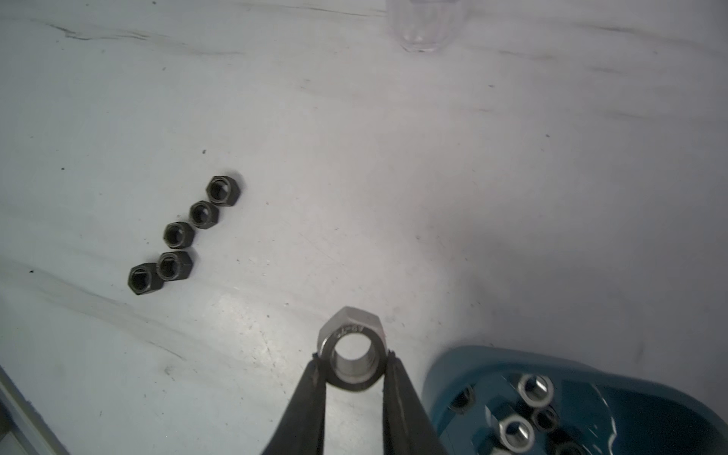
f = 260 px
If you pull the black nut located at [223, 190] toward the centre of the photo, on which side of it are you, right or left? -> right
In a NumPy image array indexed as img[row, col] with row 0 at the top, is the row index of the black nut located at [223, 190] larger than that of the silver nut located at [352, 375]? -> no
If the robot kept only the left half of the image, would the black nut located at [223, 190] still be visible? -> yes
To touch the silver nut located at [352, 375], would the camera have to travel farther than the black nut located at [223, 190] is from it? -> no
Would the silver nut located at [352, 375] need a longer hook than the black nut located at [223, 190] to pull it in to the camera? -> no
